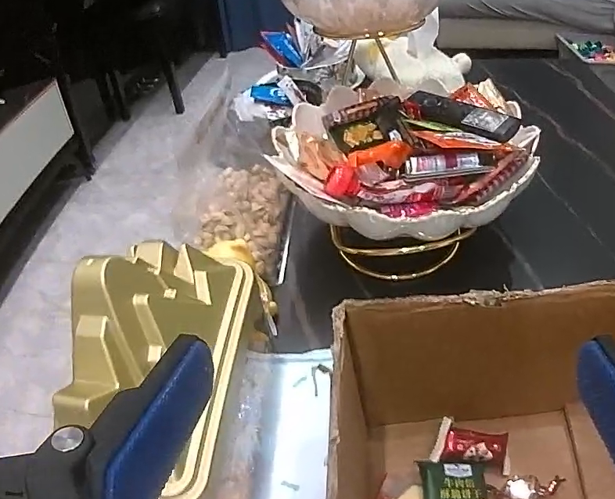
How do the spot at <188, 157> and the red snack packet near <476, 446> compare, which is closer to the camera?
Going with the red snack packet near <476, 446>.
depth of the open brown cardboard box near <526, 349>
(in m)
It's about 0.280 meters away.
In three-dimensional space, how far apart are the small foil-wrapped candy near <524, 490> and the gold stepped plastic tray near <143, 341>? (in m)
I'd say 0.271 meters.
In terms of depth, which comes first from the camera: the spot at <49, 288> or the gold stepped plastic tray near <143, 341>?
It's the gold stepped plastic tray near <143, 341>.
camera to the small foil-wrapped candy near <524, 490> distance pls
(in m)
Estimated at 0.284 meters.
Less than 0.2 meters between the lens and the spot at <135, 299>? True or false?
False.
How much further from the camera does the spot at <363, 117> appear to be than the spot at <456, 364>? (in m)
I'd say 0.237 meters.
